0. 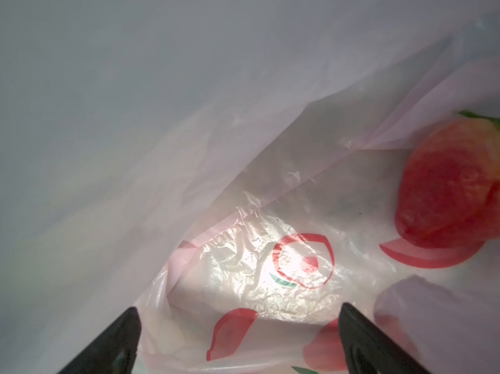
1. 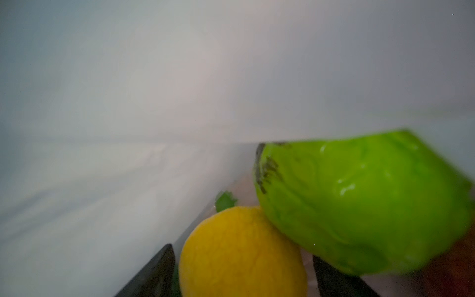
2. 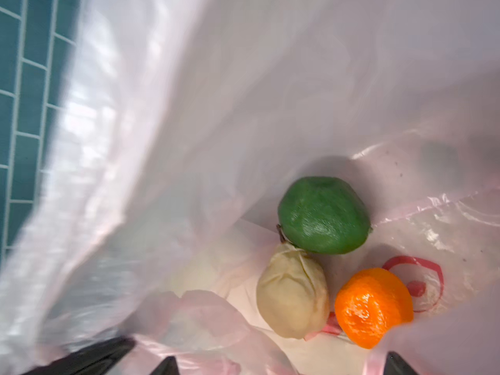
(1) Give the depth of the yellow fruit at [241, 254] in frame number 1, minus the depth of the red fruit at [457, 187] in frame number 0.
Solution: -2.5 inches
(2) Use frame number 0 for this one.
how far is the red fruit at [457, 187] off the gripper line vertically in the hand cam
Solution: up 1.3 inches
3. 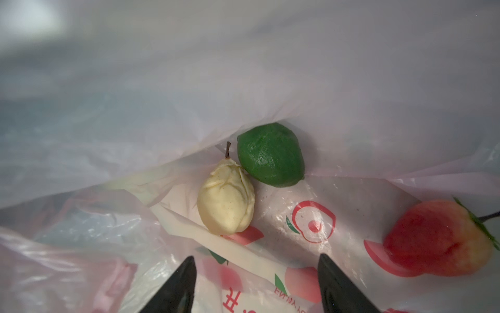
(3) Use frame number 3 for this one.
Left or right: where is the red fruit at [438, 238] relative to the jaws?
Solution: right
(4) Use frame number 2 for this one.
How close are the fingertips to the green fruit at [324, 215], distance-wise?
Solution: 5.7 inches
